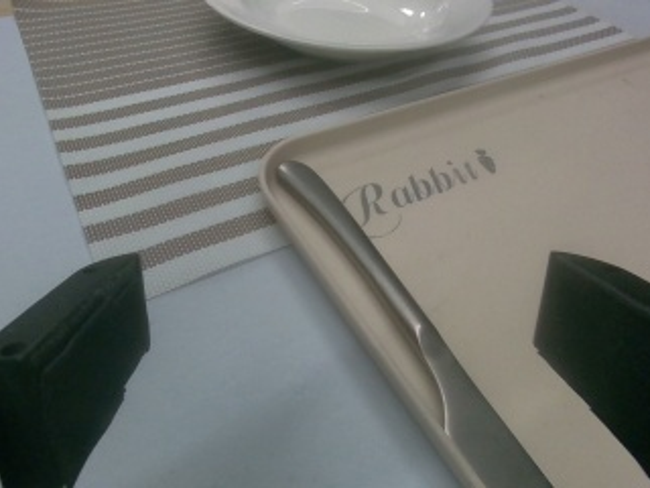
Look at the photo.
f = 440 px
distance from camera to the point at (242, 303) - 17.4 cm.
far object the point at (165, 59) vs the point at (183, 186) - The point at (165, 59).
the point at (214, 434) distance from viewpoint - 14.1 cm.
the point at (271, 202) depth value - 19.3 cm.
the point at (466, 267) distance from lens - 19.6 cm.
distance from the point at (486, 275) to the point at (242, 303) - 10.4 cm.
